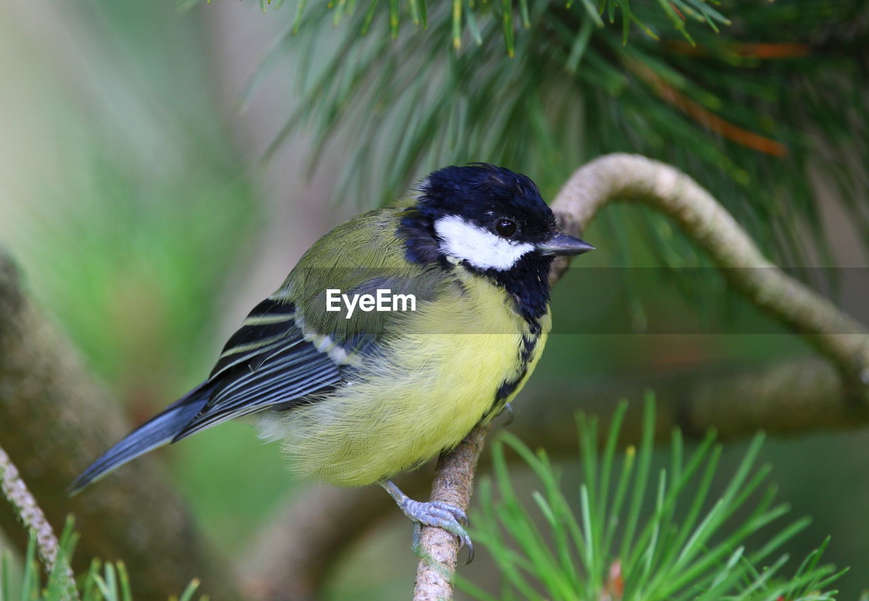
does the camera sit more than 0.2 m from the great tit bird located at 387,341 Yes
